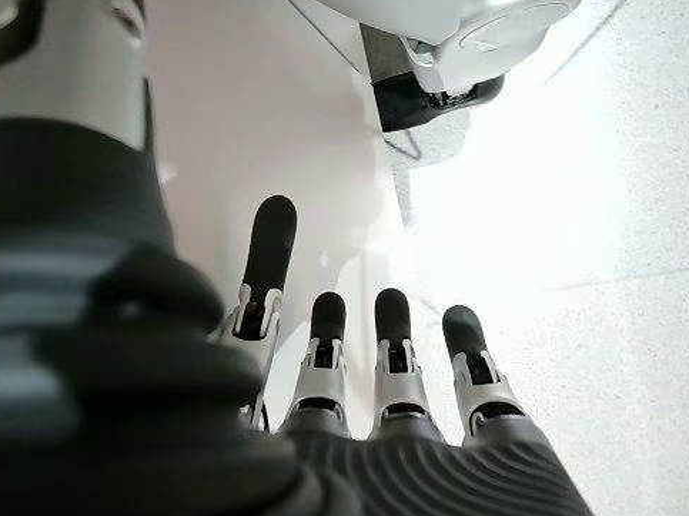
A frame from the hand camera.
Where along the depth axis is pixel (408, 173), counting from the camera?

about 58.8cm

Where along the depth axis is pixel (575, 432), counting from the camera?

about 59.4cm

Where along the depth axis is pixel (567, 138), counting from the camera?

about 54.7cm

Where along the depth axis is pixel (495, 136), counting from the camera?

about 56.2cm

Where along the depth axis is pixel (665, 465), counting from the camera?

about 57.3cm

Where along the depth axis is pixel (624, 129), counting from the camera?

about 53.4cm

